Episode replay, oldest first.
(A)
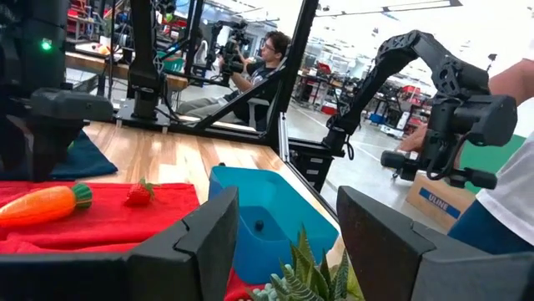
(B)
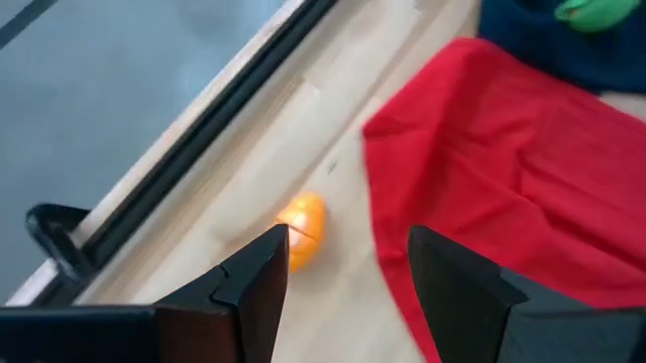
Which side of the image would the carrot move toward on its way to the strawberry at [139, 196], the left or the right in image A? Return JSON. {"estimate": "right"}
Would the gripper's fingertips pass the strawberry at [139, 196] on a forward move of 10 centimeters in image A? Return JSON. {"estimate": false}
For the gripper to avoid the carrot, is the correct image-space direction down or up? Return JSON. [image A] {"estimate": "up"}
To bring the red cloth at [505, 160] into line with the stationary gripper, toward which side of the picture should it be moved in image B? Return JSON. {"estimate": "left"}
